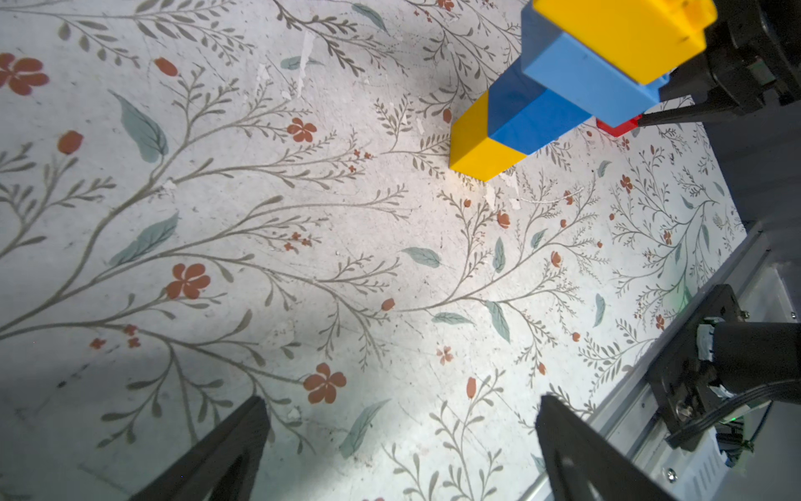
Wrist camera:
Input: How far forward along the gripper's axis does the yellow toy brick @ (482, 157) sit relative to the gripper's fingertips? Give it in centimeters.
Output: Roughly 12.2 cm.
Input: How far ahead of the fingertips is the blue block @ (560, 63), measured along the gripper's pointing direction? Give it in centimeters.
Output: Roughly 6.9 cm.
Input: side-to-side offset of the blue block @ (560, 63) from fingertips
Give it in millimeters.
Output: 64 mm to the right.
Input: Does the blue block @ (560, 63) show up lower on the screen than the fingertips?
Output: No.
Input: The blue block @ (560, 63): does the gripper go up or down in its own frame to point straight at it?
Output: Up.
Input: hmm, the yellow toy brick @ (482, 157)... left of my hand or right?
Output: Right.
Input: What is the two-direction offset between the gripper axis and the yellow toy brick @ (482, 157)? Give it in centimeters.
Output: 5.2 cm to the right and 5.6 cm up.
